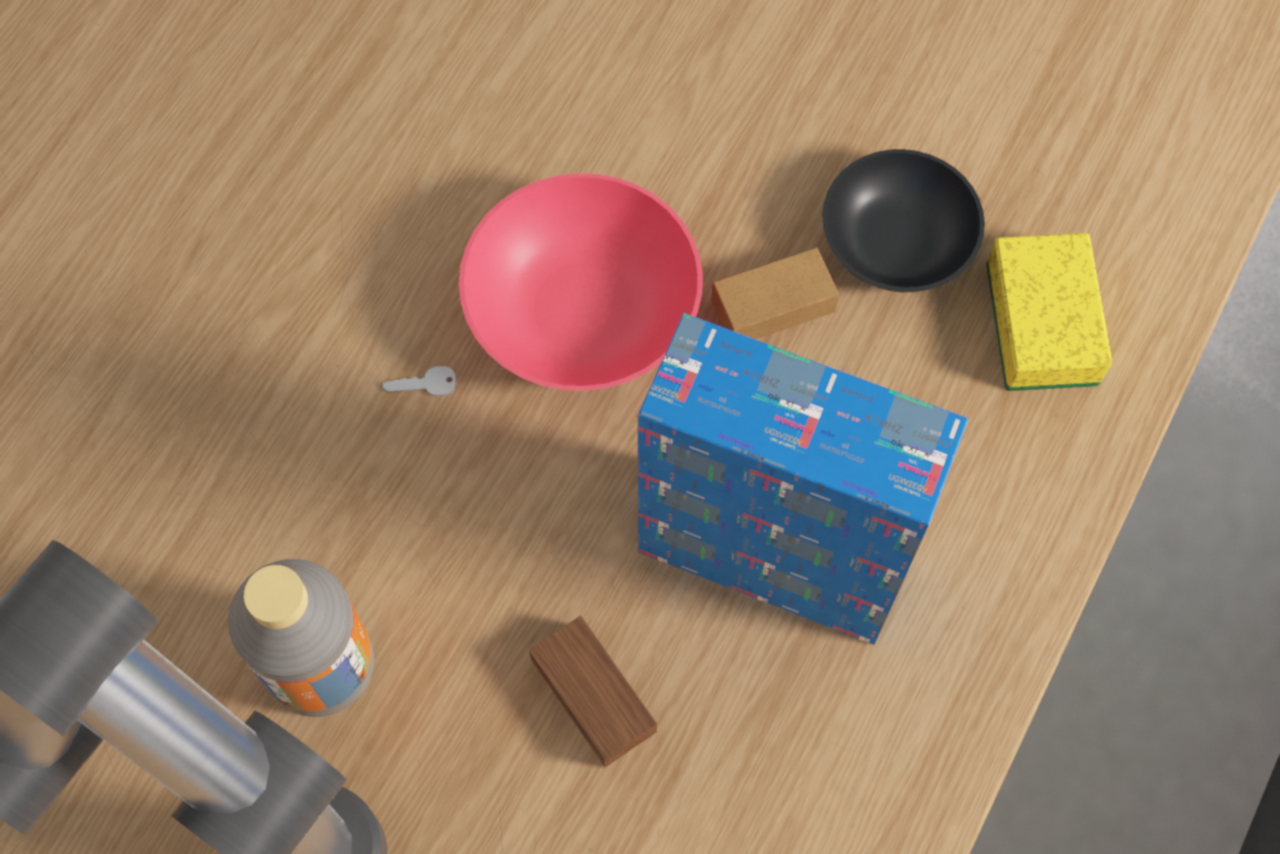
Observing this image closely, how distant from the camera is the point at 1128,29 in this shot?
119.5cm

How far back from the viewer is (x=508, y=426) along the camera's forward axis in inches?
42.71

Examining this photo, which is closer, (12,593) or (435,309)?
(12,593)

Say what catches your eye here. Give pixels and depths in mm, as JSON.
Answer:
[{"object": "bowl", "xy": [579, 281], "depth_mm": 1118}, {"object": "box", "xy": [787, 476], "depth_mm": 852}]

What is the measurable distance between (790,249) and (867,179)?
0.219ft

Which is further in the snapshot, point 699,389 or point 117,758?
point 117,758

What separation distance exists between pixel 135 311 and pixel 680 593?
0.388m

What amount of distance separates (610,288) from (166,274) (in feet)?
0.925

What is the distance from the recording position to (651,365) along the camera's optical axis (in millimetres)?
1054

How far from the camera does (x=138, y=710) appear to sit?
29.28 inches

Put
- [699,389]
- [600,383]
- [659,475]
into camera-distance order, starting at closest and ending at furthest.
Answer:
[699,389] → [659,475] → [600,383]

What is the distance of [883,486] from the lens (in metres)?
0.843

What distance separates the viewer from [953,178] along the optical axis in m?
1.122

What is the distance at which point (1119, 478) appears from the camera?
1072 mm

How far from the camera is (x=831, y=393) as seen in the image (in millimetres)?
862

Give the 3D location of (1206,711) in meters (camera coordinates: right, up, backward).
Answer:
(0.552, -0.277, -1.728)

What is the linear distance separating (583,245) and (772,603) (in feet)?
0.857

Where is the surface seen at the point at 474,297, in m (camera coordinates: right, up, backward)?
(-0.101, 0.079, -1.084)
